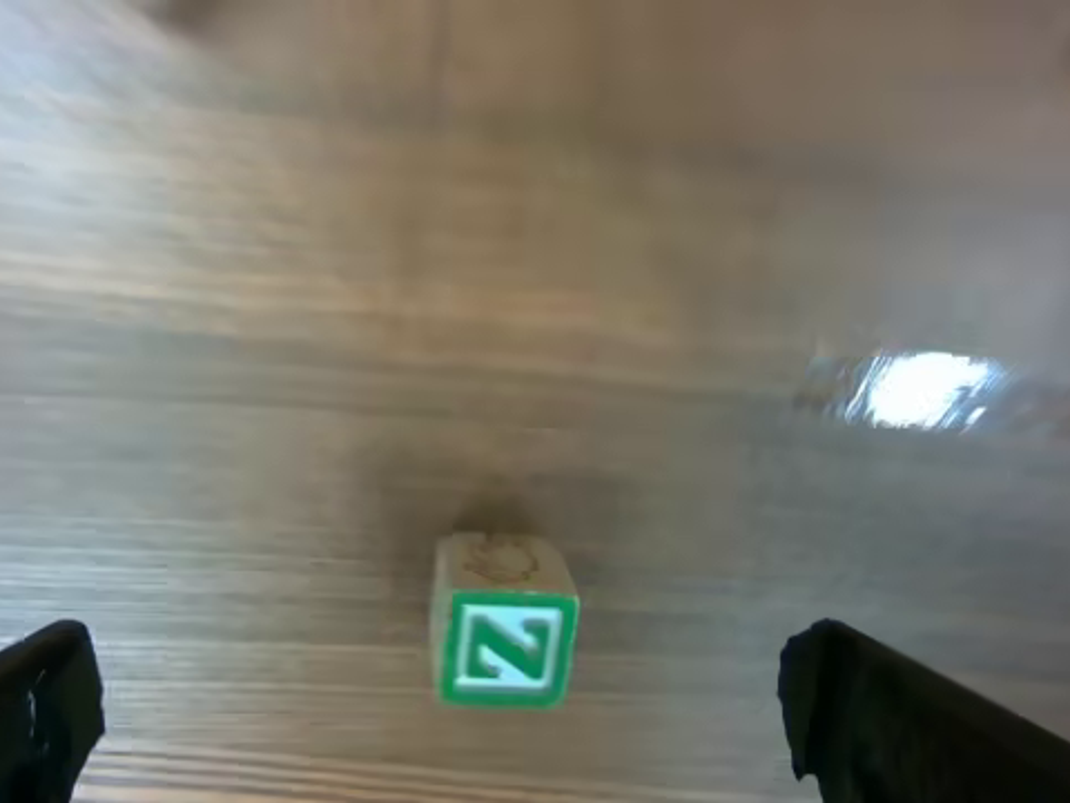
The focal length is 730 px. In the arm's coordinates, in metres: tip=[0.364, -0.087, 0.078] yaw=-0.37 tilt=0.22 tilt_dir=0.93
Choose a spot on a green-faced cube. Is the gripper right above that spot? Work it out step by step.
Green-faced cube: at (504, 592)
Going straight down, the gripper lands at: (430, 452)
Error right in the image ≈ 0.016 m
Error up in the image ≈ -0.024 m
Image right, in the arm's axes = (cos(yaw), sin(yaw)) = (cos(-0.37), sin(-0.37)) = (0.932, -0.362)
Image up, in the arm's axes = (-sin(yaw), cos(yaw)) = (0.362, 0.932)
Move = error right · image right + error up · image up = 0.016 · (0.932, -0.362) + (-0.024) · (0.362, 0.932) = (0.006, -0.028) m
Goal = tip + move = (0.364, -0.087) + (0.006, -0.028) = (0.370, -0.115) m
Distance to move = √(0.006² + (-0.028)²) = 0.029 m
Lined up (within 0.02 m)? 0.029 ≥ 0.02, so no
